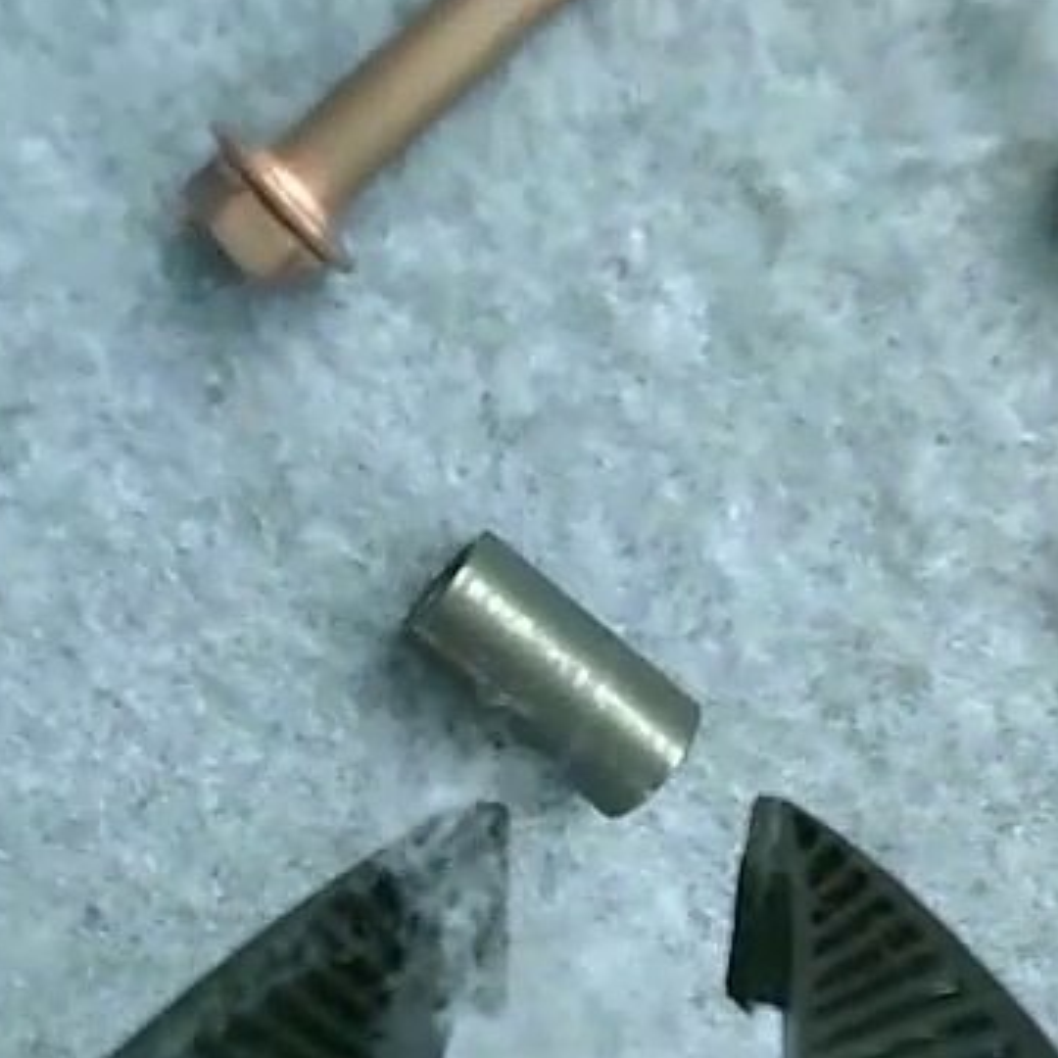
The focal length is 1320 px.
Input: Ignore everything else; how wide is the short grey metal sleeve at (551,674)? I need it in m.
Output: 0.016 metres
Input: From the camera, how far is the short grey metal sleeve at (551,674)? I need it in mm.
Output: 148 millimetres
